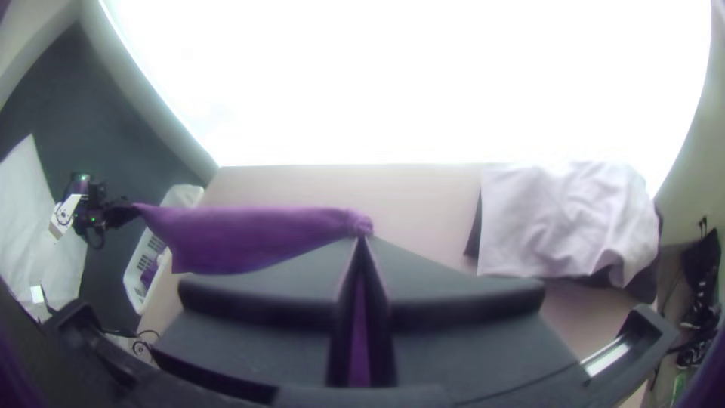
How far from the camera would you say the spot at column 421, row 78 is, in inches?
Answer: That's 20.0 inches.
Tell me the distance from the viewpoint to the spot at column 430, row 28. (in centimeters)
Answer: Somewhere near 41.5 centimeters.
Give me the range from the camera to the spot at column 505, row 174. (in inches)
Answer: Roughly 13.2 inches from the viewpoint.
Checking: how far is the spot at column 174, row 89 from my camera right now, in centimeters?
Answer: 82.6 centimeters or so.
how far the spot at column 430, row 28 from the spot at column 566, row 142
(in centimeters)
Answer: Close to 35.7 centimeters.
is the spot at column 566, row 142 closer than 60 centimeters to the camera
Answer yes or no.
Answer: yes
